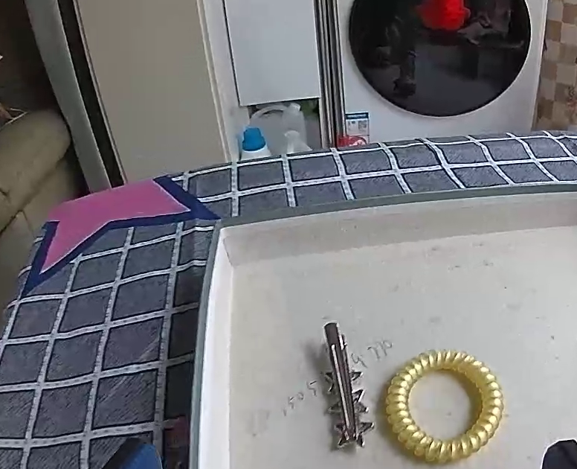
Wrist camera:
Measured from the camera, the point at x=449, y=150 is 37 cm away.
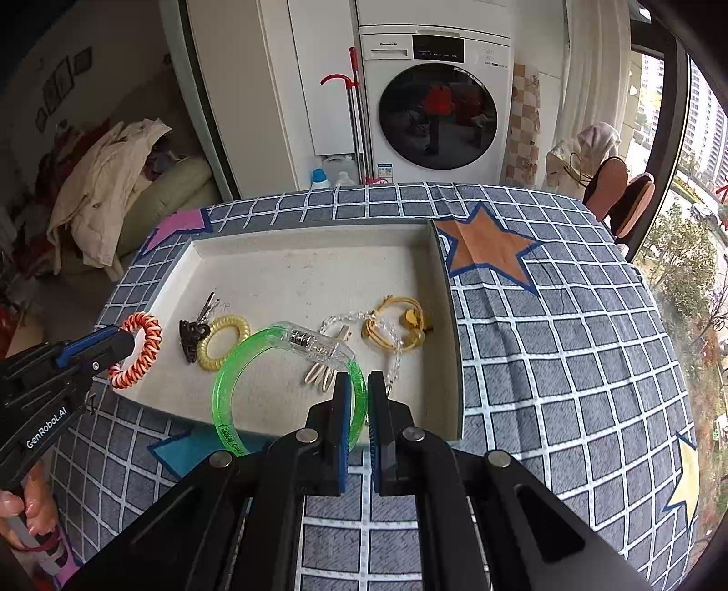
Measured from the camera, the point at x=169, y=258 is 34 cm away.
